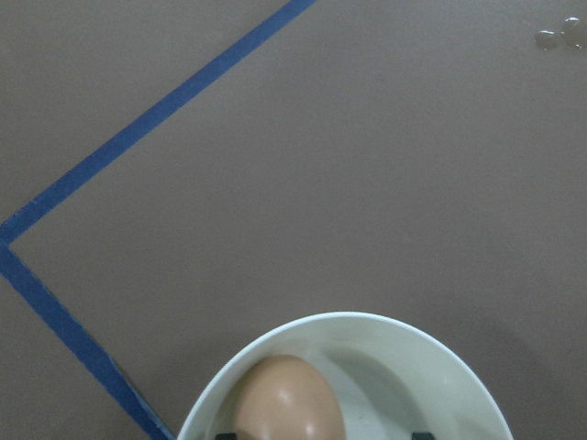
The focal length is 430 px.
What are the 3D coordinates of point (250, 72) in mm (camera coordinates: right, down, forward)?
(-23, -80, 229)

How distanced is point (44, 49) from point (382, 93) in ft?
0.586

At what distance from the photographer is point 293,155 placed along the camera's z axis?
0.714 feet

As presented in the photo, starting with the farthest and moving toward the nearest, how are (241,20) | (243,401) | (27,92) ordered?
1. (241,20)
2. (27,92)
3. (243,401)

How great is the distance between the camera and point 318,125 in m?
0.224

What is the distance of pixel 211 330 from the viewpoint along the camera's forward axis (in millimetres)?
189

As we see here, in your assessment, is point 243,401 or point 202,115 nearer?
point 243,401

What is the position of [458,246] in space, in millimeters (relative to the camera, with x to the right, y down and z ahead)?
(82, 12, 214)

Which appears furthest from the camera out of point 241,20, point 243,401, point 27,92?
point 241,20

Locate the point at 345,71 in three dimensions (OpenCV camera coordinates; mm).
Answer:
(28, -83, 236)

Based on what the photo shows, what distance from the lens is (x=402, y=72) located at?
0.240 meters

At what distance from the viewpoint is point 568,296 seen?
0.698 ft

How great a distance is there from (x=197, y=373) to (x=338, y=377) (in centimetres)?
6.1

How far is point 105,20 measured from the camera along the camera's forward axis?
22.7 cm

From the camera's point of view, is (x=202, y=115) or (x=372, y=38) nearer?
(x=202, y=115)

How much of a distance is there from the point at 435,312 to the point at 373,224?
0.167 feet

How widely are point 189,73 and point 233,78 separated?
0.023 meters

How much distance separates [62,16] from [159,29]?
0.165 ft

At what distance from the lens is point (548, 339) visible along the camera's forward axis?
0.673ft

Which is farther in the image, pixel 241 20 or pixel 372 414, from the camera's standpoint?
pixel 241 20

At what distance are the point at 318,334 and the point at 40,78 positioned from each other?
18.5 cm

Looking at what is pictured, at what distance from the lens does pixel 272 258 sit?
0.660 ft

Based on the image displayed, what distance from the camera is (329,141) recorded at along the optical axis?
0.222 meters
